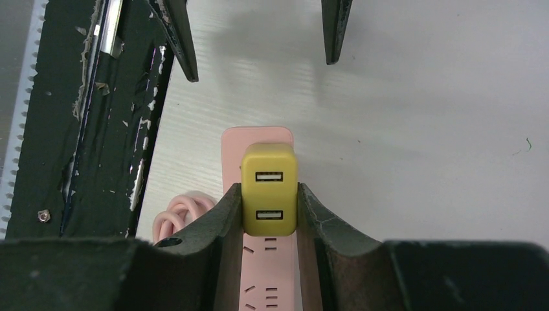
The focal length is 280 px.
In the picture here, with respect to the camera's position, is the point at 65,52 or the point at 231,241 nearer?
the point at 231,241

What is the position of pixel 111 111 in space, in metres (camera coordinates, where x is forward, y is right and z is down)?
(0.246, -0.143, -0.040)

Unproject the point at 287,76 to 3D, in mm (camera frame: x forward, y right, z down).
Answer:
(237, 12, -68)

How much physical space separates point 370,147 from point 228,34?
155 millimetres

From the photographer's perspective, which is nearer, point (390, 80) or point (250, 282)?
point (250, 282)

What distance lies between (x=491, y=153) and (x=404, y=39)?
118 millimetres

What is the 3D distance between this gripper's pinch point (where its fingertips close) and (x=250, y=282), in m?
0.061

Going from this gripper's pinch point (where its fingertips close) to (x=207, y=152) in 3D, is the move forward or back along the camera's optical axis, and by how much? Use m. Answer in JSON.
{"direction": "forward", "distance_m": 0.094}

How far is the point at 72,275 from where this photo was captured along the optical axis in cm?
3.2

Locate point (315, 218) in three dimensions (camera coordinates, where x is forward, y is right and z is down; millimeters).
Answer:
(95, 14, 21)

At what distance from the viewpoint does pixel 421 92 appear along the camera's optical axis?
0.757ft

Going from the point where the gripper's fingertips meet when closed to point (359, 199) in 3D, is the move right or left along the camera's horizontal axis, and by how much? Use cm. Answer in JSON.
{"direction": "right", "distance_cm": 7.4}

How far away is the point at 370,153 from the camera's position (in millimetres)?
234

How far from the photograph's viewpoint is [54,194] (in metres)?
0.248

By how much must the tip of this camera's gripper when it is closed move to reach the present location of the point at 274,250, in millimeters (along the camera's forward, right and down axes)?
(16, 3, 39)

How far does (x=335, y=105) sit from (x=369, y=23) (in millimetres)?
74

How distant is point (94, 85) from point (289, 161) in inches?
8.48

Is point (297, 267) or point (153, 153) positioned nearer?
point (297, 267)

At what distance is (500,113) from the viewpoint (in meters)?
0.227

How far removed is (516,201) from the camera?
0.228m

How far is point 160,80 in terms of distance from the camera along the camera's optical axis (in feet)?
0.800

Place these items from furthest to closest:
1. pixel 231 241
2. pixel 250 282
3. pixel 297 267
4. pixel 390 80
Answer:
pixel 390 80 → pixel 297 267 → pixel 250 282 → pixel 231 241

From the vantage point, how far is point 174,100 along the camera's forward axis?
0.244 m

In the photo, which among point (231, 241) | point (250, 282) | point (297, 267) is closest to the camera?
point (231, 241)

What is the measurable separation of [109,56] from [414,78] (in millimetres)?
264

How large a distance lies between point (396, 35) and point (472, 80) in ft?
0.238

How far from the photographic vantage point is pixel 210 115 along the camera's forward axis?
0.242 m
